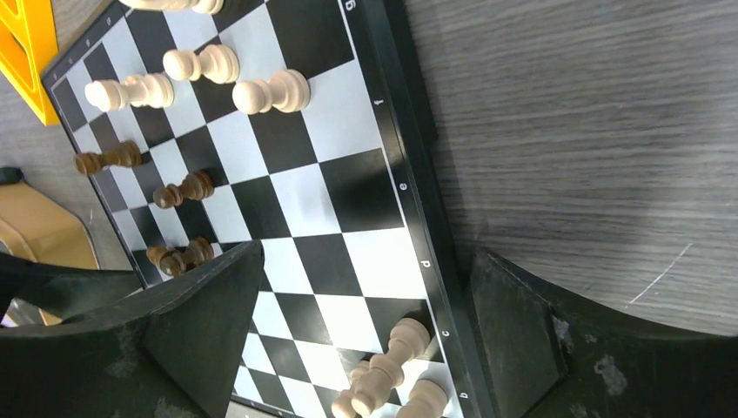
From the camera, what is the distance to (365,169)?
143mm

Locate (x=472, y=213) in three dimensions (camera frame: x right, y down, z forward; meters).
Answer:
(0.039, 0.001, 0.145)

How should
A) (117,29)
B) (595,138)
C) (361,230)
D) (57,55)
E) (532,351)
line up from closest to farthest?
(532,351)
(595,138)
(361,230)
(117,29)
(57,55)

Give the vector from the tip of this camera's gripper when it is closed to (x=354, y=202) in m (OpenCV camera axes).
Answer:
(-0.004, -0.020, 0.002)

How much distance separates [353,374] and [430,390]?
0.046 meters

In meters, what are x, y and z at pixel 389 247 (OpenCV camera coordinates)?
(0.007, 0.015, 0.151)

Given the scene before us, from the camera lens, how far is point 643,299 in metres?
0.123

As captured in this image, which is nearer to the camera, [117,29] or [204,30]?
[204,30]

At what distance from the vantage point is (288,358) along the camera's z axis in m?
0.222

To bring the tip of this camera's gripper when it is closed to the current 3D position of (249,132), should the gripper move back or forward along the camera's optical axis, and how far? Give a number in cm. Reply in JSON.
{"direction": "forward", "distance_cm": 2.1}

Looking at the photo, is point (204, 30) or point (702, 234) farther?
point (204, 30)

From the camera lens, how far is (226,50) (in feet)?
0.512

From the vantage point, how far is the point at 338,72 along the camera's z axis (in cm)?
13.4

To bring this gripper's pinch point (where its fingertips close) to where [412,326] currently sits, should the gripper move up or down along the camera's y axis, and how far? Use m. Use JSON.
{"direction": "down", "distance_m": 0.031}

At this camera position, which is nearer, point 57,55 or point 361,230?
point 361,230

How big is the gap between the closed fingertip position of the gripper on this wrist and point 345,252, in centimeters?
1.8

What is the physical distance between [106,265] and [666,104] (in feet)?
1.512

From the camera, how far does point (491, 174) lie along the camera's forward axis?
0.445 ft

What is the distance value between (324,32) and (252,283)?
0.094m

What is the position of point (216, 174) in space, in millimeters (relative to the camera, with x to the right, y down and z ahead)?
(-81, -19, 196)

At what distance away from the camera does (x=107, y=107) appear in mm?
174

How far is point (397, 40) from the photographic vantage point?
12.5 centimetres

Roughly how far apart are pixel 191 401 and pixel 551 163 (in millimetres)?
125

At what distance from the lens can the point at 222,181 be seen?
0.639ft

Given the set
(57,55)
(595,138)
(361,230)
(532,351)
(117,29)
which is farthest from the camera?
(57,55)

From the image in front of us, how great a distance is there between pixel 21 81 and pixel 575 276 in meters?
0.403
